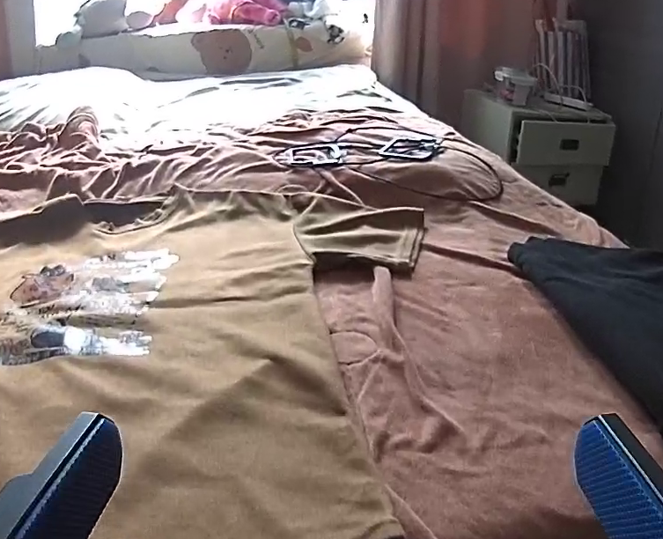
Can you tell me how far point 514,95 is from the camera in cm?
147.6

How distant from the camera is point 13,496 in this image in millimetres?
82

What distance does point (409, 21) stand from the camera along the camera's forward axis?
4.919 ft

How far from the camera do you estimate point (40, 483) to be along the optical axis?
8.7 cm

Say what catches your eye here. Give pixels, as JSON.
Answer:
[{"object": "nightstand", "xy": [549, 143]}]

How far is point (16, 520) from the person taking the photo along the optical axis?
0.076 m
